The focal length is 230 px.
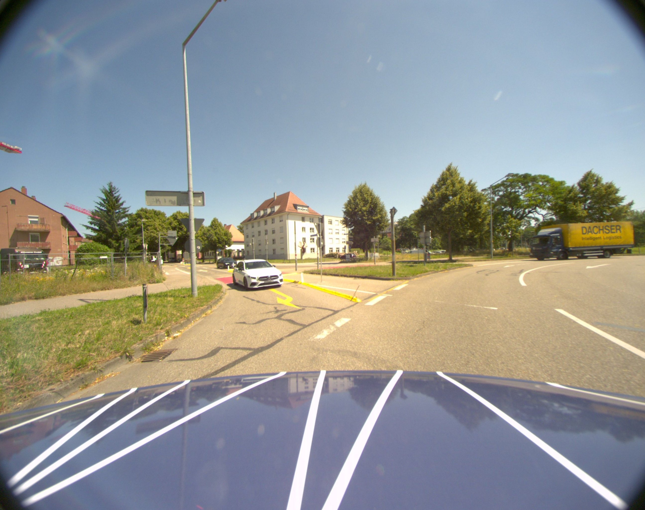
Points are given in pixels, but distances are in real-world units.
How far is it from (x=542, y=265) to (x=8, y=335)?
978 inches

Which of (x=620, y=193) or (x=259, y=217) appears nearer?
(x=620, y=193)

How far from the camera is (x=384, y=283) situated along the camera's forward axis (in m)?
10.7

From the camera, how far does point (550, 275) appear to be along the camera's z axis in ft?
34.8

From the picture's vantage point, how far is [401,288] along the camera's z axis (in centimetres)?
914

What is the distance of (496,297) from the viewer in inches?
270

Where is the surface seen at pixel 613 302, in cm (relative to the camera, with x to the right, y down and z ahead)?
(712, 110, 557)

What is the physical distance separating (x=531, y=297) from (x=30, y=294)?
18214 mm

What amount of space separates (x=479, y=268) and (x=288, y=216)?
46.4 meters

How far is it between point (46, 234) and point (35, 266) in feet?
78.2

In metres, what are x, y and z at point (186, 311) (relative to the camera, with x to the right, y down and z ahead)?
(-3.95, 1.56, 6.48)

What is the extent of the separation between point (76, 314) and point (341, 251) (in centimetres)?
5148

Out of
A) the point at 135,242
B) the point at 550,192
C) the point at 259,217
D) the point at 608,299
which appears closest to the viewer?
the point at 608,299

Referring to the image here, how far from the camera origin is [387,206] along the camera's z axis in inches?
1269

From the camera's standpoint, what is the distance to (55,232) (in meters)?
37.1

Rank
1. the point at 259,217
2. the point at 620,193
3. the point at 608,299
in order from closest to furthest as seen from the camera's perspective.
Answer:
the point at 608,299 → the point at 620,193 → the point at 259,217

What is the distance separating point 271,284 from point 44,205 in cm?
5077

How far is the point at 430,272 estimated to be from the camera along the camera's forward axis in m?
13.5

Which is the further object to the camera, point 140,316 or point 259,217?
point 259,217

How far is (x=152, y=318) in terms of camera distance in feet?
19.2

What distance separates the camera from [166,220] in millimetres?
72913

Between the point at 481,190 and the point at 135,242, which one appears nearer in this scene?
the point at 481,190

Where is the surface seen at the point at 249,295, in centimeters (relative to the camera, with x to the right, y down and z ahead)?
(-325, 167, 987)
